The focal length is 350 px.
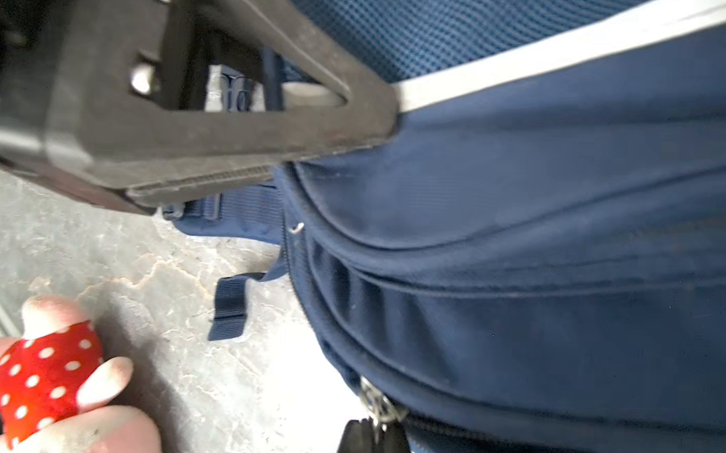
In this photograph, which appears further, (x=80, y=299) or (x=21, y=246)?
(x=21, y=246)

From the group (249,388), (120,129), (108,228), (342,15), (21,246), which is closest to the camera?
(120,129)

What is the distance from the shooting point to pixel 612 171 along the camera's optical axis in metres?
0.070

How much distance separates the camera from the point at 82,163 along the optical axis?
73 mm

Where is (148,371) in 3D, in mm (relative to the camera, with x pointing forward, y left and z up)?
(304, 183, -117)

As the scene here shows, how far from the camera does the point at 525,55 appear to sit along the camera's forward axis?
8.5 cm

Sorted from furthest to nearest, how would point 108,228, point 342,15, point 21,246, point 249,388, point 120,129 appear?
1. point 21,246
2. point 108,228
3. point 249,388
4. point 342,15
5. point 120,129

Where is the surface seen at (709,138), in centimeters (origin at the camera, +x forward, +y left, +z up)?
(6.3, -6.5, 1.5)

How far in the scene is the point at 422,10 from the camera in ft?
0.314

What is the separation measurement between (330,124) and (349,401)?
0.193 m

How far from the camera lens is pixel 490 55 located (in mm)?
89

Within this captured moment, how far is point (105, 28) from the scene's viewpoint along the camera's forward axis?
7.6cm

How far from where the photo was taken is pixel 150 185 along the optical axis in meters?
0.096

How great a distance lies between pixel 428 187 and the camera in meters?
0.093

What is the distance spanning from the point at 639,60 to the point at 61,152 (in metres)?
0.121

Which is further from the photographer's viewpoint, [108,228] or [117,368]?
[108,228]

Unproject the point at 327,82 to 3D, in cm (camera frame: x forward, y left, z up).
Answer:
(9.5, 0.9, 3.6)

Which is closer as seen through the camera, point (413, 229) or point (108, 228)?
point (413, 229)

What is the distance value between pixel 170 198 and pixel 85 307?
326mm

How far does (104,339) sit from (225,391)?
14.7 cm

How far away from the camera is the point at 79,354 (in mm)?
289

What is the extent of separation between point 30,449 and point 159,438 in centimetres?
7.7

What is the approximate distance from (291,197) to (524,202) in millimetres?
61
